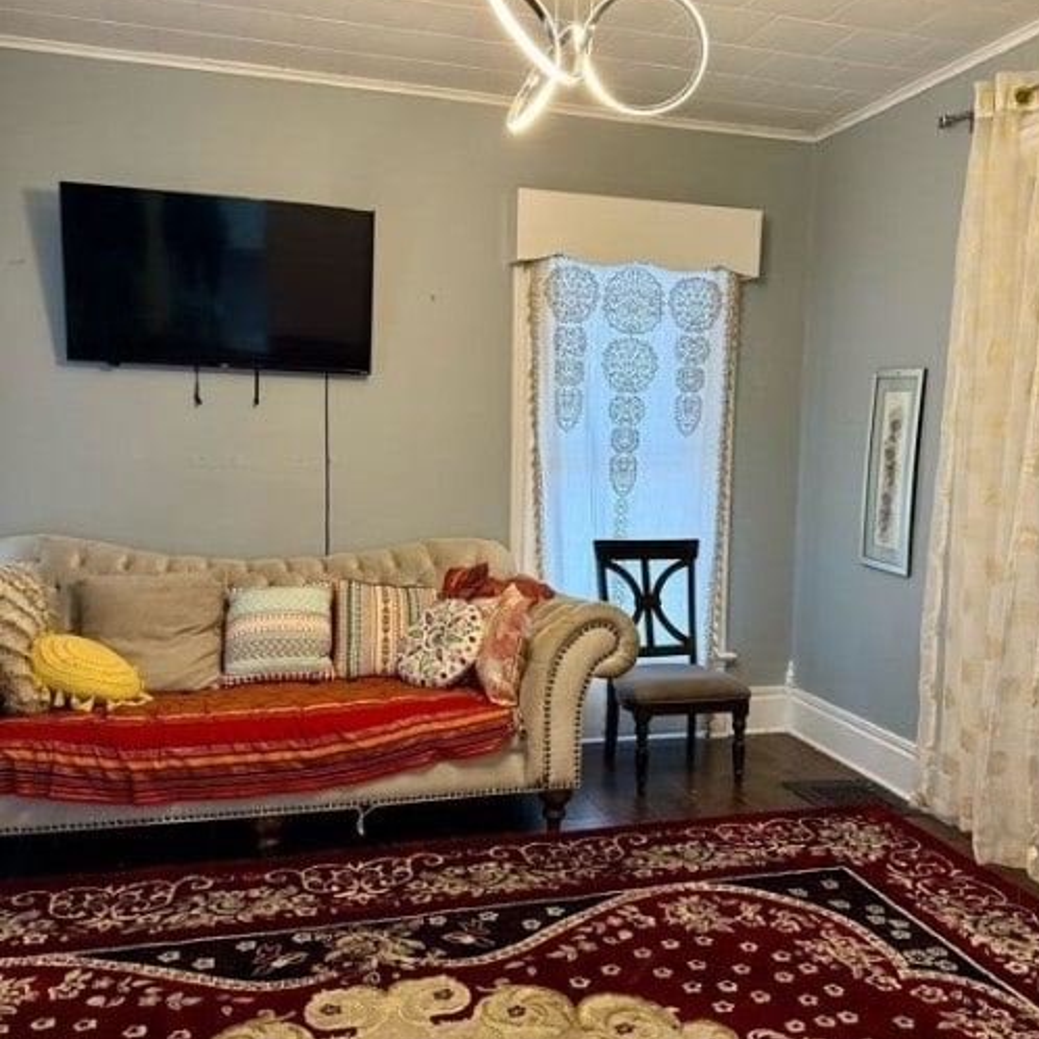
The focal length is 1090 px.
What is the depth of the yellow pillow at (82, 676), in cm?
337.7
